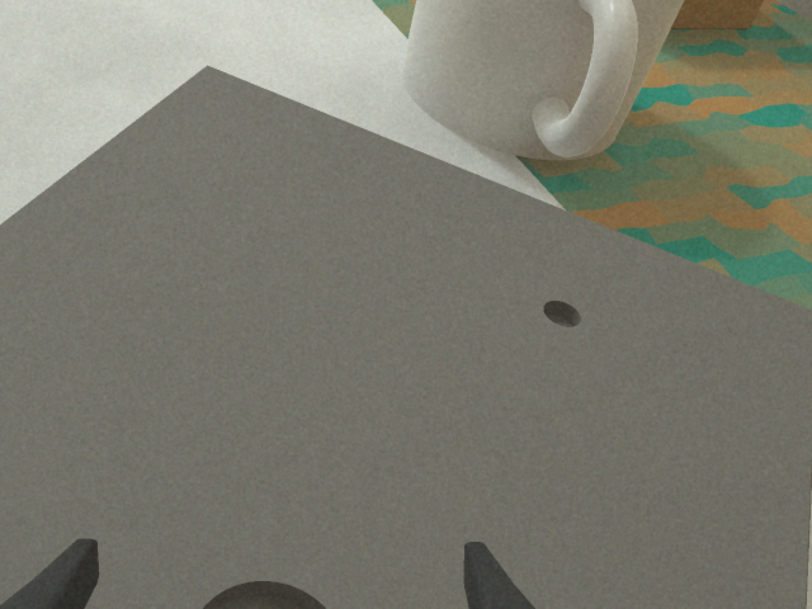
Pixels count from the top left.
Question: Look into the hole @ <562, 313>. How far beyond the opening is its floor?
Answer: 0.4 cm

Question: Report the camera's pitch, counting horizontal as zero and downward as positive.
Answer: 39 degrees

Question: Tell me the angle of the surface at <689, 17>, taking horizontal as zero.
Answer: 90 degrees

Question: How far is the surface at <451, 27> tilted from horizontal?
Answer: 88 degrees

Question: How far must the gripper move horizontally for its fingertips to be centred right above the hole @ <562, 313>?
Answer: 10.2 cm

